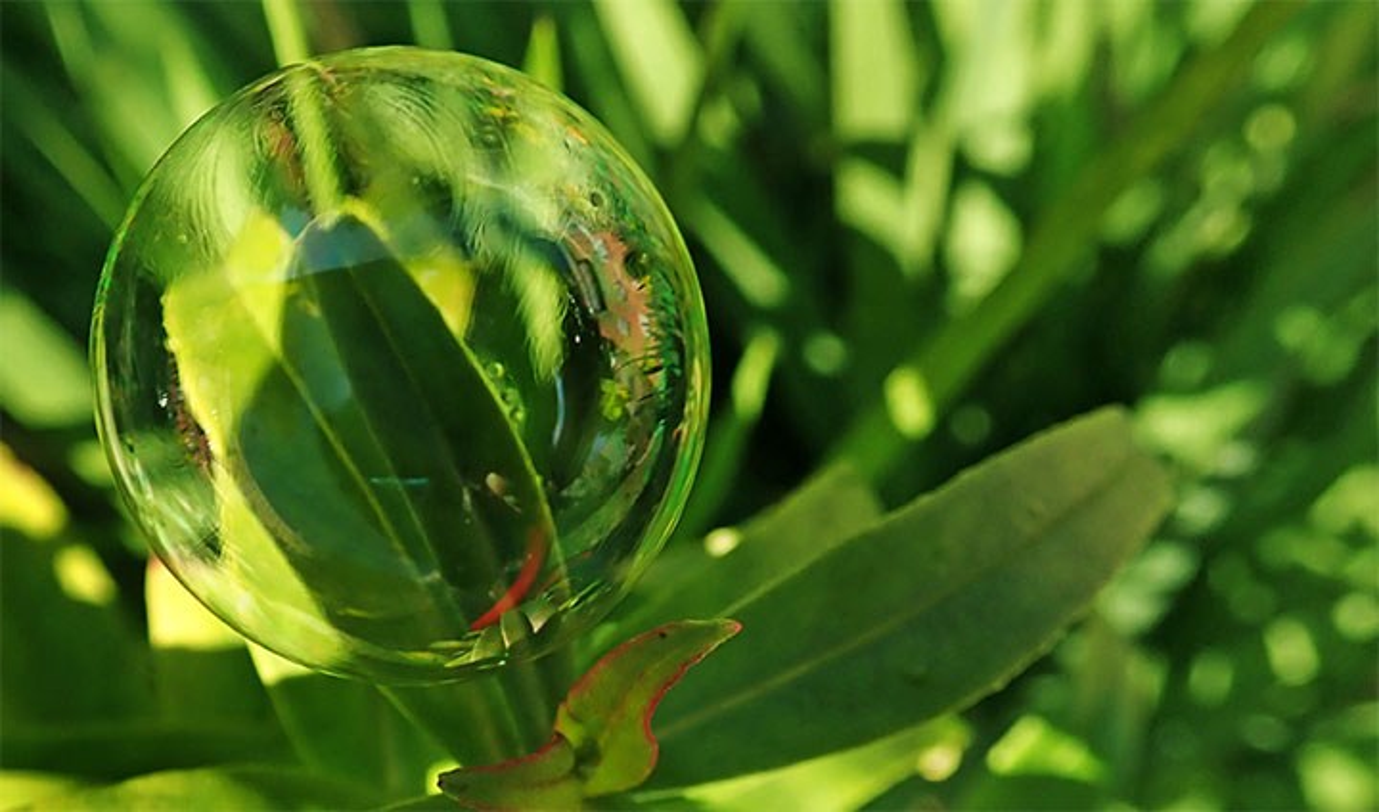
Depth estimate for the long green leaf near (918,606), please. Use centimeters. about 15.7 cm
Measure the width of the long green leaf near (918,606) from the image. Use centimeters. about 1.4 cm
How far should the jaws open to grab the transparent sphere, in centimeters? about 3.6 cm
